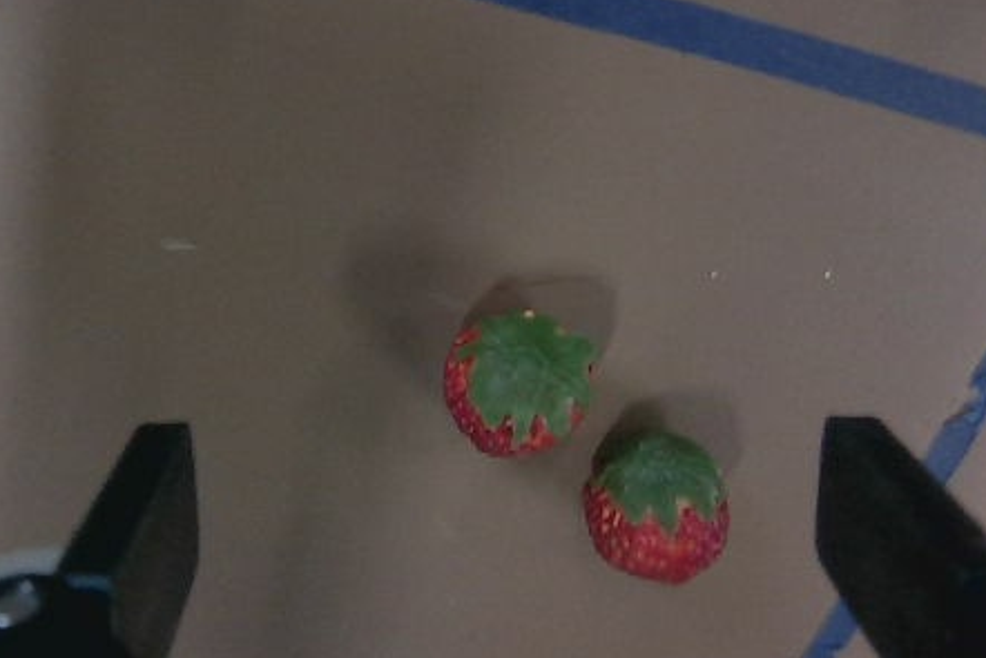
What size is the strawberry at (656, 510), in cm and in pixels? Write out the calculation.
Real span ≈ 3.1 cm
Endpoints: (646, 436), (666, 580)
Apparent span = √((666 − 646)² + (580 − 436)²) = 145 px
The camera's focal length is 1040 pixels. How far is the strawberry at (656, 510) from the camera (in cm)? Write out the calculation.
Depth = focal length × real span ÷ apparent span = 1040 × 3.1 ÷ 145 = 22.2 cm
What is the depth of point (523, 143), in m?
0.215
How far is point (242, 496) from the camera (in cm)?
24.9
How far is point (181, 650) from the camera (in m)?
0.270
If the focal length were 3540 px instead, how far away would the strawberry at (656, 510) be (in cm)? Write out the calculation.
Depth = focal length × real span ÷ apparent span = 3540 × 3.1 ÷ 145 = 75.7 cm
